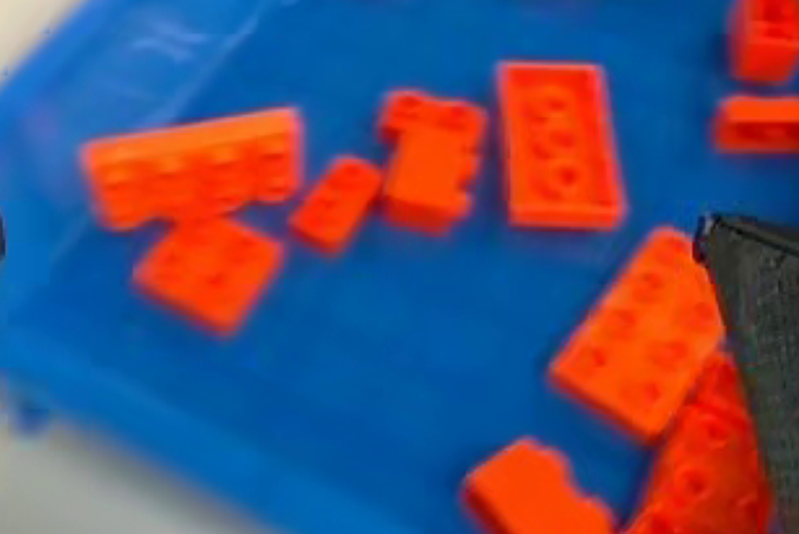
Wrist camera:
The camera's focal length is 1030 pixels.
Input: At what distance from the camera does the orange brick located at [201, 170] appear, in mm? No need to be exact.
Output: 290 mm
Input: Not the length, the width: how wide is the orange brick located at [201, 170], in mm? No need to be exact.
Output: 26 mm
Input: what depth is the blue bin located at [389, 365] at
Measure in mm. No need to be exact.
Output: 272 mm
